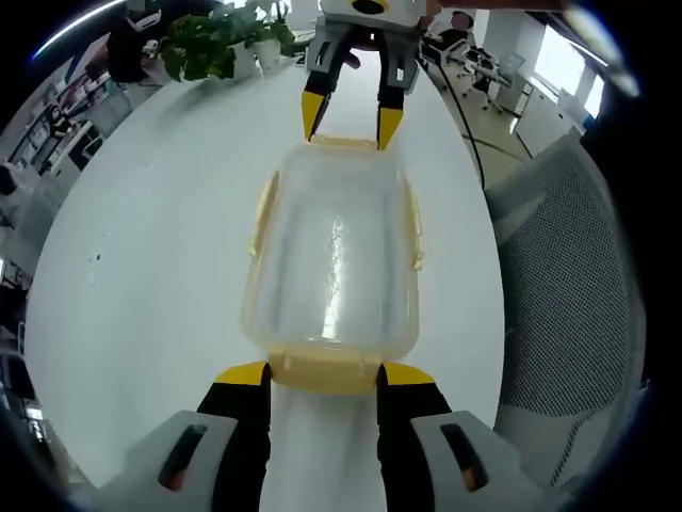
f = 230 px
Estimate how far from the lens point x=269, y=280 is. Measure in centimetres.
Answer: 20.1 cm
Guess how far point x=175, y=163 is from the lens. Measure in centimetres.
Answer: 30.3 cm
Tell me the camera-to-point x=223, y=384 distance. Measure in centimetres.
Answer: 7.7 cm
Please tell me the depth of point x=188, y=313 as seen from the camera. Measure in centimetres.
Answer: 19.7 cm
